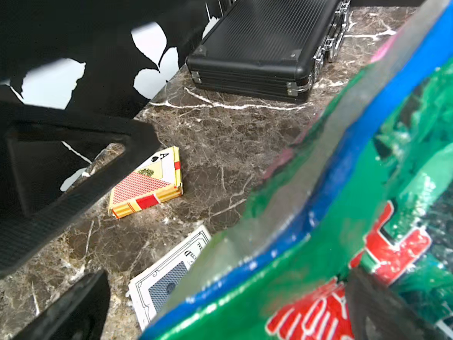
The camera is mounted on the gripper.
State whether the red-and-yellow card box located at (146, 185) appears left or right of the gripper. left
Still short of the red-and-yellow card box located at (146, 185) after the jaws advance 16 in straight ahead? Nope
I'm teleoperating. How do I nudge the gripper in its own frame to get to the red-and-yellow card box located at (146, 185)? Left by 4.1 in / down by 4.6 in / forward by 8.2 in
